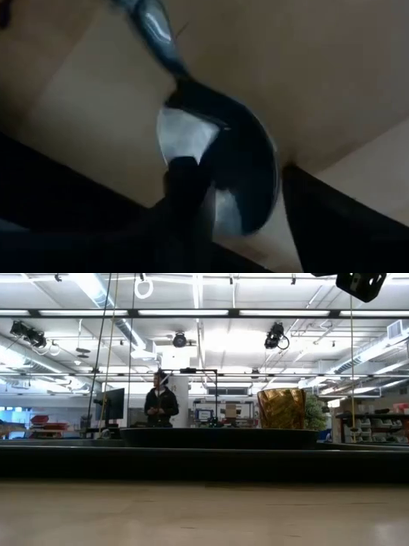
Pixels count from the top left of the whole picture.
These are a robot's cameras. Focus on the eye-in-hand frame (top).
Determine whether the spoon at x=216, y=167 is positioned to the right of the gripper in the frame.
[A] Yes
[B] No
B
